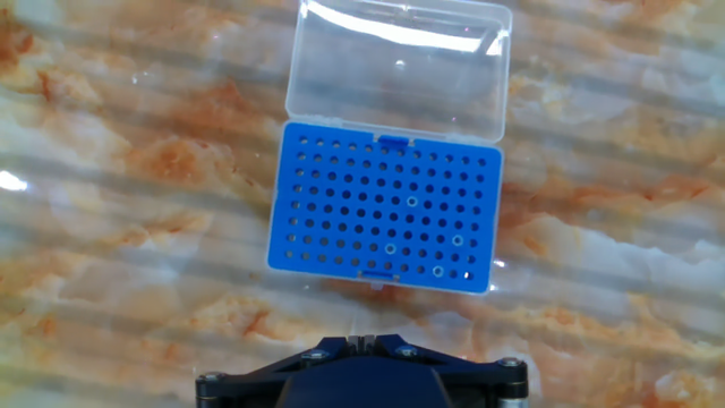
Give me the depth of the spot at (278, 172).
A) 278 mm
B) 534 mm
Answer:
A)
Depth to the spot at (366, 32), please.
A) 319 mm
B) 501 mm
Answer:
A)
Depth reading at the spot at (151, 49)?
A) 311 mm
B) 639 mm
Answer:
A)
